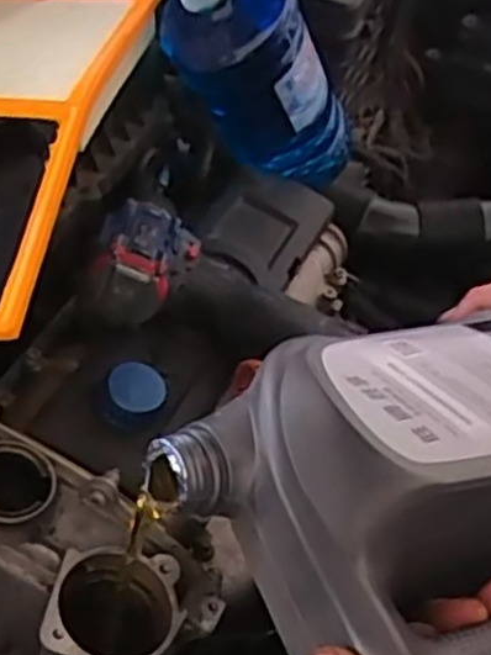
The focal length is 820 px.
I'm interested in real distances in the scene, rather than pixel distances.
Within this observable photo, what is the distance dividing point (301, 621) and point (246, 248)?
16.55 inches

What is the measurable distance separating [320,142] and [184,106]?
128mm

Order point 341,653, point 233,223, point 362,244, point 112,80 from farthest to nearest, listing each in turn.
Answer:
point 362,244 → point 233,223 → point 112,80 → point 341,653

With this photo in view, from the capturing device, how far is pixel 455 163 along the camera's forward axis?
1341 mm

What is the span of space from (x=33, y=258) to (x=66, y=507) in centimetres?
14.3

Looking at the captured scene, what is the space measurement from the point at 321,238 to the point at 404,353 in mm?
349

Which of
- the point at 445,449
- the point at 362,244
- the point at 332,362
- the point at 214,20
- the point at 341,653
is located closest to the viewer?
the point at 341,653

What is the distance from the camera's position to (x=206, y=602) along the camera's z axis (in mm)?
476

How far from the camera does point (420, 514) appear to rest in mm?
340

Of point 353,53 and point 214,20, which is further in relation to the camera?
point 353,53

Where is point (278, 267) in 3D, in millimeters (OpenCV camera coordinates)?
(25, -46, 698)

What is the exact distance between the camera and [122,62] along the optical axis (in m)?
0.574

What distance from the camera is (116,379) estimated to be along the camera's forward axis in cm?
52.3

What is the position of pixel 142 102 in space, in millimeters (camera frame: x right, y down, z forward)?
(-87, -180, 710)

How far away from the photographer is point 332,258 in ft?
2.579

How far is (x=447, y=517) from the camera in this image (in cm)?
34.9

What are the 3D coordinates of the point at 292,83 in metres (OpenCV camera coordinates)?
(0.034, -0.186, 0.696)

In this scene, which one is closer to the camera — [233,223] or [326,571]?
[326,571]

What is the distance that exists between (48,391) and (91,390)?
3.9 cm

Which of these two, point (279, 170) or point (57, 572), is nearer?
point (57, 572)

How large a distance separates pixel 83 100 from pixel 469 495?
0.321 m

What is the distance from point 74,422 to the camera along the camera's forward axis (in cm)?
52.0

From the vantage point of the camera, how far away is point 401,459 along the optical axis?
355mm
